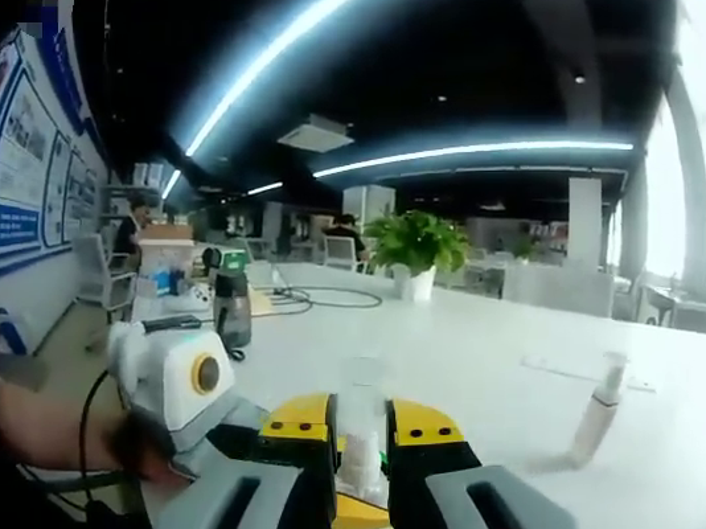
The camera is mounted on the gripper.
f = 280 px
From the viewpoint of this photo, the potted plant seen at (418, 245) is 87 cm away.
In camera coordinates, the spot at pixel (188, 124) has a depth of 336 cm.
For the dark bottle seen at (233, 308) versus the spot at pixel (516, 99), the deeper object is the spot at pixel (516, 99).
Between the spot at pixel (189, 73) and the spot at pixel (344, 189), the one that lies farther from the camera is the spot at pixel (344, 189).
From the viewpoint of this photo, the spot at pixel (204, 306) is 64 cm away.
distance from the potted plant seen at (418, 245) to the spot at pixel (204, 306) is roughly 65 cm
In terms of distance to the camera, between the spot at pixel (253, 226) and the spot at pixel (319, 107) the larger belongs to the spot at pixel (253, 226).
